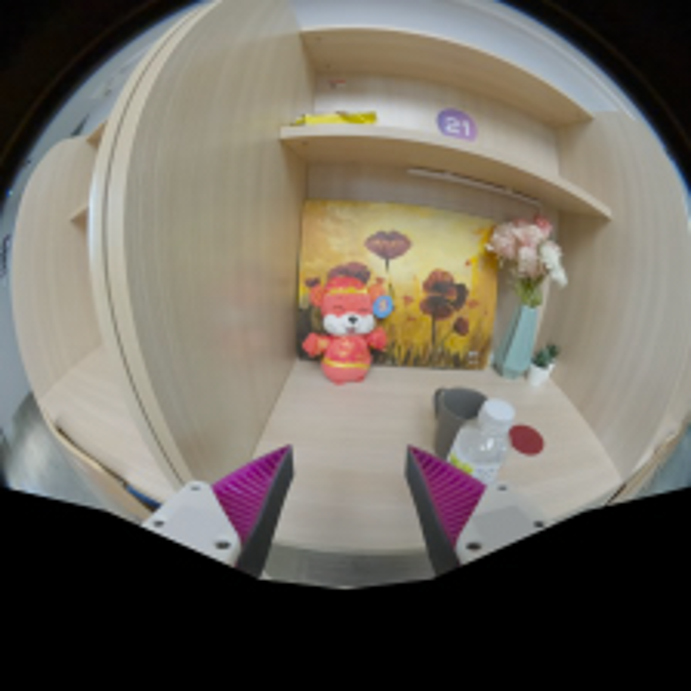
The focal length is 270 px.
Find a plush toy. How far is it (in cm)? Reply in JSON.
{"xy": [350, 306], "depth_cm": 54.3}
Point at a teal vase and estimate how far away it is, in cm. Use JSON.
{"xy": [513, 359], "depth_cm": 59.5}
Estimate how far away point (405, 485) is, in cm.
35.5
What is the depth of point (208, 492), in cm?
8.9
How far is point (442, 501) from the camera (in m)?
0.095
